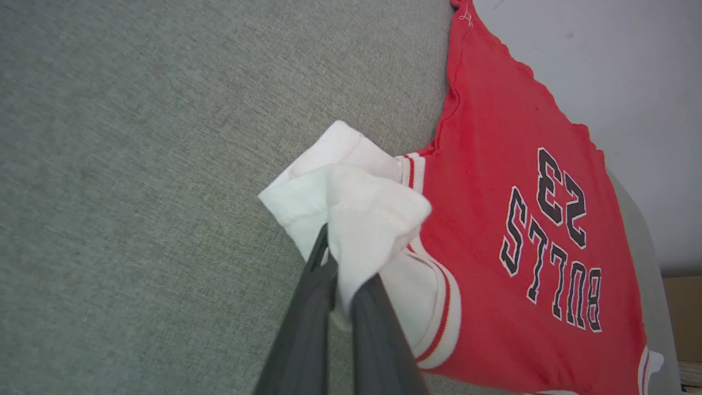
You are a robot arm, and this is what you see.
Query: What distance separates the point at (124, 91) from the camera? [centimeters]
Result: 11 centimeters.
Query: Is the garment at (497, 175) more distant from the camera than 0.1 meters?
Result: Yes.
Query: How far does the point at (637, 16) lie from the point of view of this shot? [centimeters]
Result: 38 centimeters.
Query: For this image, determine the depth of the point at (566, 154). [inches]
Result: 12 inches.
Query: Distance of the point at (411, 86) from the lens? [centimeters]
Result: 19 centimeters.
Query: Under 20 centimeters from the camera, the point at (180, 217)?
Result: Yes.
